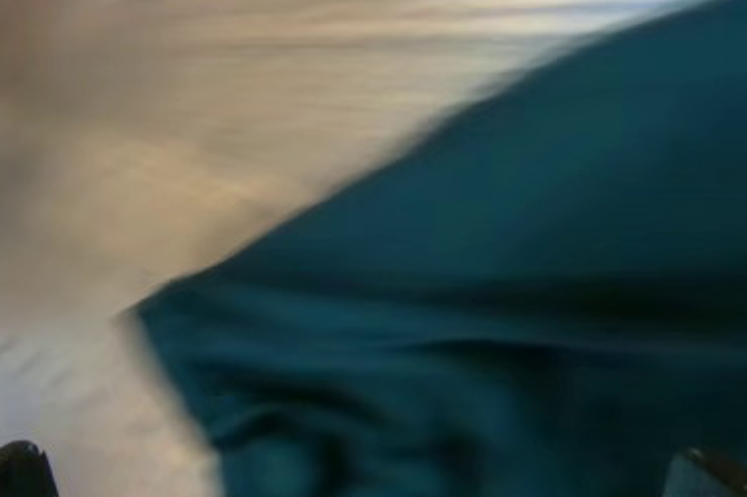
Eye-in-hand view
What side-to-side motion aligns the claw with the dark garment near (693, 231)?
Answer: Maybe 0.123 m right.
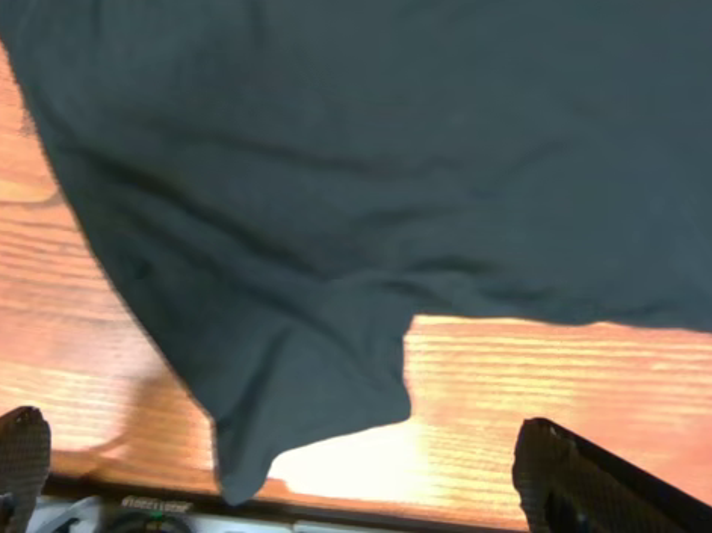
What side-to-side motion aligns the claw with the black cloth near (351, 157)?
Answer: Maybe 0.042 m right.
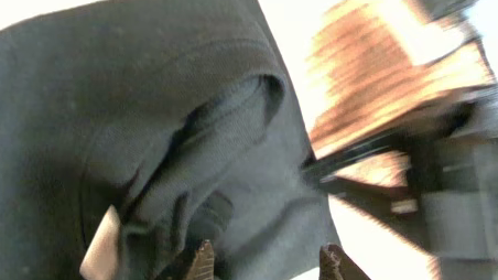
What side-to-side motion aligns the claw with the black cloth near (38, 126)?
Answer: Maybe 0.116 m left.
